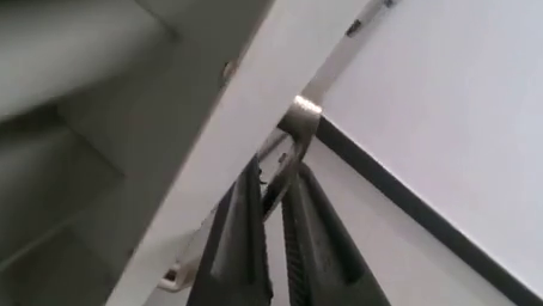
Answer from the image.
From the camera, how far is the spot at <394, 177>?

0.978 m.

Depth reading at the spot at <398, 120>?

0.953 m.

How far away does the spot at <469, 167> sit from the point where this was shot?

0.964 m.

What's the 3D distance the spot at <537, 175> to the spot at <410, 222>?

0.286 m.

